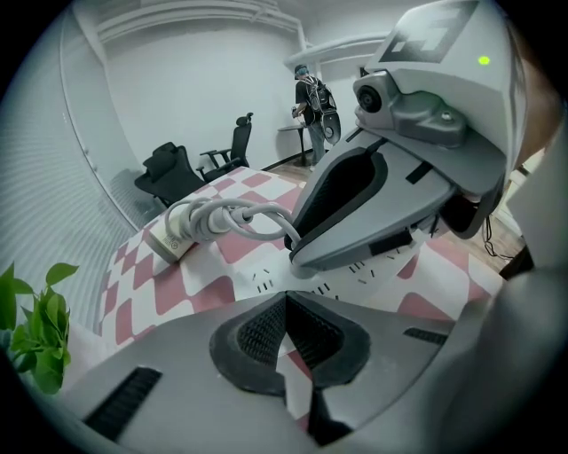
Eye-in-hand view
real distance the power strip @ column 355, row 276 to the surface at column 225, row 151	166.4 centimeters.
real distance the surface at column 271, row 250 to the surface at column 187, row 130	215.1 centimeters.
real distance the surface at column 270, row 246 to the surface at column 225, row 145	222.6 centimeters.
real distance the surface at column 260, row 135 to the surface at column 181, row 207	247.6 centimeters.
more remote of the surface at column 270, row 246 and the power strip @ column 355, row 276	The surface at column 270, row 246.
depth margin the surface at column 187, row 130 over the surface at column 181, row 207	114.5 centimeters.
the surface at column 225, row 145 z-depth	179.2 centimeters.
